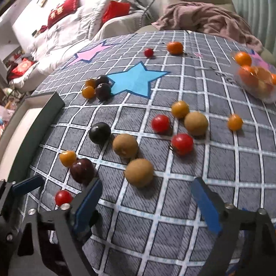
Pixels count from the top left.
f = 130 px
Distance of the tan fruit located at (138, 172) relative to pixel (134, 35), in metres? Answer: 0.549 metres
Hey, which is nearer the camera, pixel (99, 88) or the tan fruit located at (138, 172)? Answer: the tan fruit located at (138, 172)
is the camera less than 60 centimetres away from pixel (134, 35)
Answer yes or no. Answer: yes
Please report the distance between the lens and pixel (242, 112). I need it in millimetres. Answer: 141 millimetres
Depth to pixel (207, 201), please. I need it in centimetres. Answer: 7.2 centimetres
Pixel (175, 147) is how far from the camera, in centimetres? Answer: 12.2 centimetres
